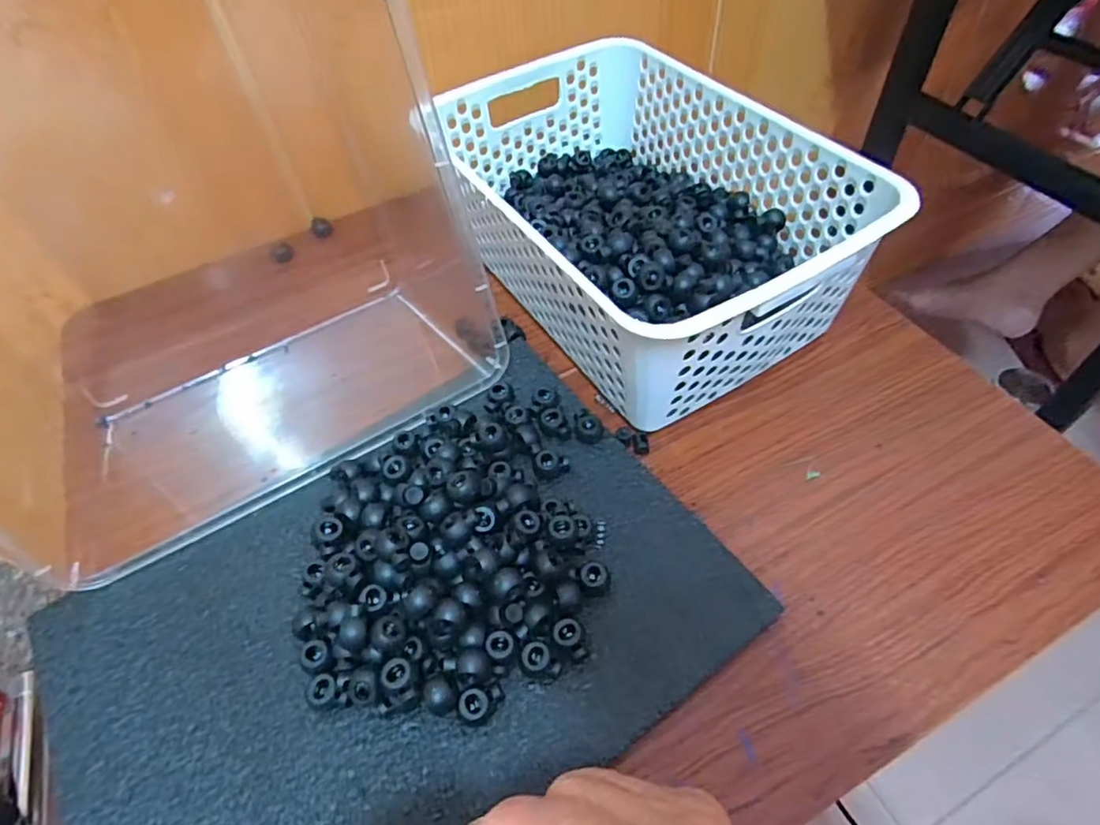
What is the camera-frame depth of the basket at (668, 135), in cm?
44.0
